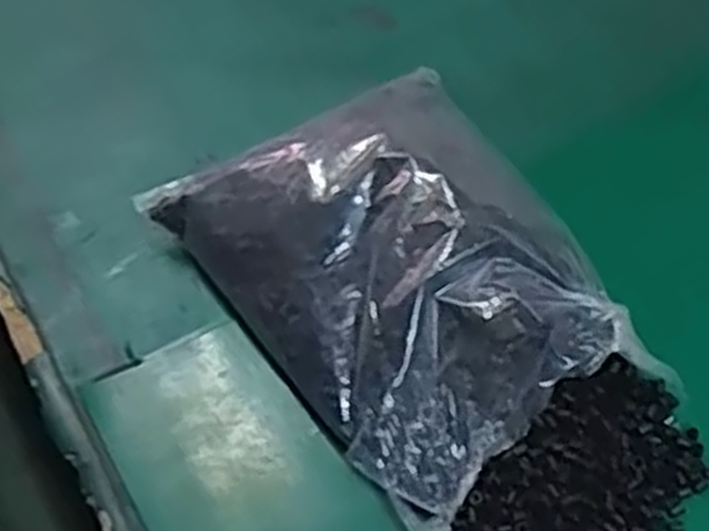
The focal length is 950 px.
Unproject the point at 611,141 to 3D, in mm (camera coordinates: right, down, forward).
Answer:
(185, -90, 668)

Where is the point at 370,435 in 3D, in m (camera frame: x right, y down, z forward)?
(0.010, 0.087, 0.491)

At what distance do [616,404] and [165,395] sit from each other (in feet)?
0.843

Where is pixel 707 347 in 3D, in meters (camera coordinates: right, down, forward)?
(0.244, 0.057, 0.627)

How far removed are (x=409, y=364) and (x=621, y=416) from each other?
4.88 inches

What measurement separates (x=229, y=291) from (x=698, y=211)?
33.0cm

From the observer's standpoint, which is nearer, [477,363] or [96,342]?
[477,363]

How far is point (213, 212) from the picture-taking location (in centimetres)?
59.1

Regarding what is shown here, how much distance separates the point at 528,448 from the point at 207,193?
248 mm

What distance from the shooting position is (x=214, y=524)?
528 mm

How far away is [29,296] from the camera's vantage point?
629mm

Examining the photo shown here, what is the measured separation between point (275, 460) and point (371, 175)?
0.169 metres

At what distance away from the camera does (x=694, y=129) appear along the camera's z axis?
66.7cm

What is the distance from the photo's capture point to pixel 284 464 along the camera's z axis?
0.537m

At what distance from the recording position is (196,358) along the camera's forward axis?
0.582 metres

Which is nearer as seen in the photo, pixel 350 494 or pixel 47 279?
pixel 350 494

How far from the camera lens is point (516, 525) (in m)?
0.490

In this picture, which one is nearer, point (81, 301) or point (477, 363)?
point (477, 363)

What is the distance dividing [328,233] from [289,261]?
0.089 ft

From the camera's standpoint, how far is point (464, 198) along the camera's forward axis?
0.516m

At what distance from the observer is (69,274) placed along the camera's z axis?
63.6 cm

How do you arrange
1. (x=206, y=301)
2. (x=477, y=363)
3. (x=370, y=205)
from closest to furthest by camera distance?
(x=477, y=363), (x=370, y=205), (x=206, y=301)

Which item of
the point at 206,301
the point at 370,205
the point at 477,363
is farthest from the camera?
the point at 206,301
